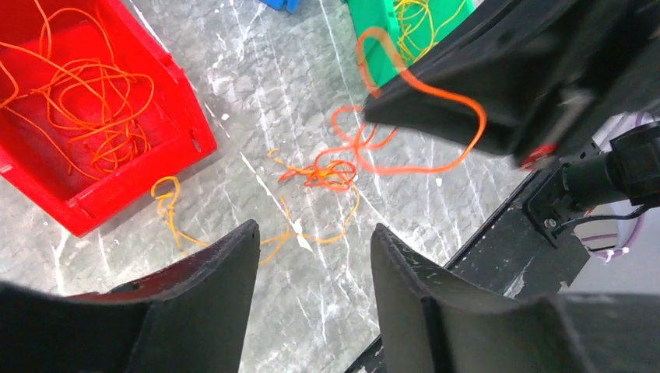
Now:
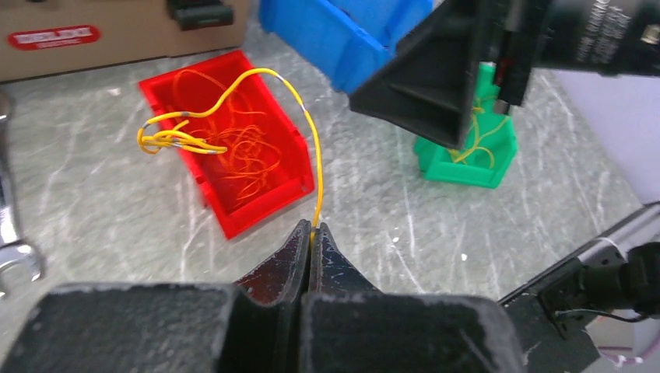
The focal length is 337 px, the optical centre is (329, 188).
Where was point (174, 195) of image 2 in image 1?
hidden
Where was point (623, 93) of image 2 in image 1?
out of view
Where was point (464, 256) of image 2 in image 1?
[439, 181]
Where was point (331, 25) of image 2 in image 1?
out of view
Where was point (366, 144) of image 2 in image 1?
[295, 63]
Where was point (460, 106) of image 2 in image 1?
moved
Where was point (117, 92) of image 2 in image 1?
out of view
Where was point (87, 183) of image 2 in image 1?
out of view
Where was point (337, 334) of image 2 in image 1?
on the gripper
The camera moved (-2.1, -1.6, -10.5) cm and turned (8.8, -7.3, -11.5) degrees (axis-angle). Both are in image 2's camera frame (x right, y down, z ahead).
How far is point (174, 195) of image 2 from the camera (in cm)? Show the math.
In image 1: hidden, so can't triangulate
Depth by eye ~ 38.5 cm
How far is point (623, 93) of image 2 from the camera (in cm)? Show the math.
In image 1: out of view, so can't triangulate
Depth by eye ~ 62.7 cm
